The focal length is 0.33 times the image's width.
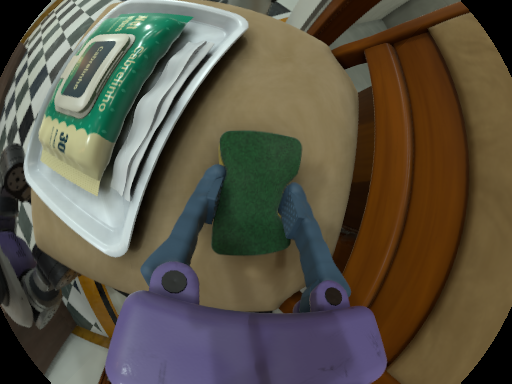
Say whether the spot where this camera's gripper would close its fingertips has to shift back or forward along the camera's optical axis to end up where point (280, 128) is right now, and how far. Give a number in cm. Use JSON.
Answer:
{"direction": "forward", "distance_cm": 2.1}

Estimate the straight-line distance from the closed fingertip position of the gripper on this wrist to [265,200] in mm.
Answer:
16

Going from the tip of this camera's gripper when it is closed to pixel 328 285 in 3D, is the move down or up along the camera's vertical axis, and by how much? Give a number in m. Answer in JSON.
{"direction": "down", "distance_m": 0.043}

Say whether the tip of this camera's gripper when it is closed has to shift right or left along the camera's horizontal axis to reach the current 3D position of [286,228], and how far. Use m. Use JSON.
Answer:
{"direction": "right", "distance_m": 0.023}

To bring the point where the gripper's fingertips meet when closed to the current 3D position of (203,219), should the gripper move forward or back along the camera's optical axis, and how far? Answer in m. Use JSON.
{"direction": "back", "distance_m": 0.042}

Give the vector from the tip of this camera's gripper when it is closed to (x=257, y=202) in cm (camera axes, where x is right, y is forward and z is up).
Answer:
(0.3, -1.2, -0.9)

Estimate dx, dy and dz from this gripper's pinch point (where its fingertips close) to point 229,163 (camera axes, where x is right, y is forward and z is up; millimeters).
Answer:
(-17, -19, 19)

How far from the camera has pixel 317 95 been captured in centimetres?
16.4

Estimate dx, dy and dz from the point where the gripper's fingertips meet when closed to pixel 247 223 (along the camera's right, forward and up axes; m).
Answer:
(-0.005, -0.013, -0.025)

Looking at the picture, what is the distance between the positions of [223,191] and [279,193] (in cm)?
4.2

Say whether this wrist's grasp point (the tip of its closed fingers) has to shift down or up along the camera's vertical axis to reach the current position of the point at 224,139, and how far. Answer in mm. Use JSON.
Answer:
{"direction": "up", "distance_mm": 36}

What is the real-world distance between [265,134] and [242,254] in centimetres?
9.2

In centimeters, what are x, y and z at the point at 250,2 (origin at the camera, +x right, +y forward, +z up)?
(-1.9, 31.7, 65.8)

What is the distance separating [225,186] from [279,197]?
0.138 feet

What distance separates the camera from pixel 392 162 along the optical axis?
0.12 meters

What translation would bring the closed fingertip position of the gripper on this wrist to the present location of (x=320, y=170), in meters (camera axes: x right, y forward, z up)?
(0.070, 0.035, 0.022)

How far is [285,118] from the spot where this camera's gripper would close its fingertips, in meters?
0.08

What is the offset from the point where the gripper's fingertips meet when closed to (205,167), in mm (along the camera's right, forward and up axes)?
(-43, 7, 20)

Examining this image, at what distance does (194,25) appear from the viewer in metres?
0.12

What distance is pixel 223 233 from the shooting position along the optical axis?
0.393ft
